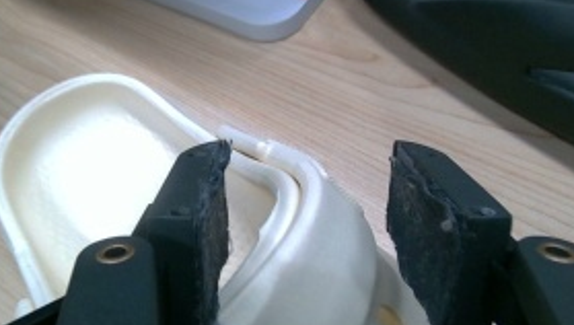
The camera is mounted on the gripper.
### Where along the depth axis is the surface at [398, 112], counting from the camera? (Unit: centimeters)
22.0 cm

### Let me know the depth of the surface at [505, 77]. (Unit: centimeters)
19.9 cm

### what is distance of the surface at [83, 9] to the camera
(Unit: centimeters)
28.6 cm

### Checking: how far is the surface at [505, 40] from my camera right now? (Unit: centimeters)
19.2 cm

